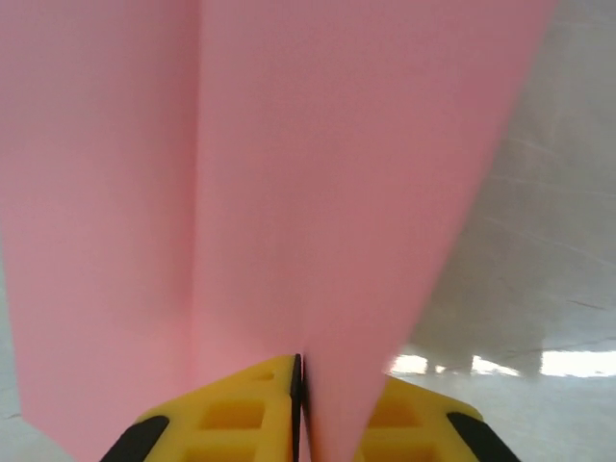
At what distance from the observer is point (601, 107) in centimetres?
7.8

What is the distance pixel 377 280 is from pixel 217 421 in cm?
5.5

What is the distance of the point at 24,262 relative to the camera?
0.499 ft

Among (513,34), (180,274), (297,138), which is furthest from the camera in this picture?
(180,274)

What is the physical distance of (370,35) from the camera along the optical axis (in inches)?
3.52

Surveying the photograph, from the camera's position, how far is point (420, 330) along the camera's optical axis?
0.102 meters

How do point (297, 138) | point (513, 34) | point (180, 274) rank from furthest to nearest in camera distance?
point (180, 274)
point (297, 138)
point (513, 34)

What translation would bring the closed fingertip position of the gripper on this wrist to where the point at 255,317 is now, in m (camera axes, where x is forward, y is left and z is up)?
(0.027, 0.016, 0.008)

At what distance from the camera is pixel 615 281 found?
84mm

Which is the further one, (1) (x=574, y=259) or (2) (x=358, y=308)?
(2) (x=358, y=308)

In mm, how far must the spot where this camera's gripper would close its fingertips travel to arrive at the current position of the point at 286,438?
35

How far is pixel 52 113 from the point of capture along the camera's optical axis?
0.129m

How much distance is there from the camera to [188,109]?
4.38 inches

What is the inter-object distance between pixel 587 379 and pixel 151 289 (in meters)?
0.130

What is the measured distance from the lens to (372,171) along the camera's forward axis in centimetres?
9.8

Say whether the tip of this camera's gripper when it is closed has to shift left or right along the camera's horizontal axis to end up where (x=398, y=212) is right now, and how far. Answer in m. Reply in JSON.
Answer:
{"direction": "right", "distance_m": 0.024}

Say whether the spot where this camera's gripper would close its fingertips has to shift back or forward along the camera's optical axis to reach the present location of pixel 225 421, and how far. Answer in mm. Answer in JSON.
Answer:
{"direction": "back", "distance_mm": 21}

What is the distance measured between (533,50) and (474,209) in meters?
0.036

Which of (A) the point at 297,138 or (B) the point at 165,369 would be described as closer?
(A) the point at 297,138

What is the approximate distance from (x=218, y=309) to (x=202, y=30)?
8.4cm

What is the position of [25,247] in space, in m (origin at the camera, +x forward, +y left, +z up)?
(0.150, 0.111, -0.006)

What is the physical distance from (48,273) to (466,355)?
0.504ft

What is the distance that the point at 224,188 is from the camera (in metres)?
0.113

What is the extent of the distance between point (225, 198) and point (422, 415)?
0.256 feet

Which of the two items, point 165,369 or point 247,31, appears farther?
point 165,369

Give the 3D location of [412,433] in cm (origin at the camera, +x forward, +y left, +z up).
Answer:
(5.8, -1.7, -3.1)

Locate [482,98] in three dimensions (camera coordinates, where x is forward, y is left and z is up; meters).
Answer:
(0.087, -0.042, 0.031)
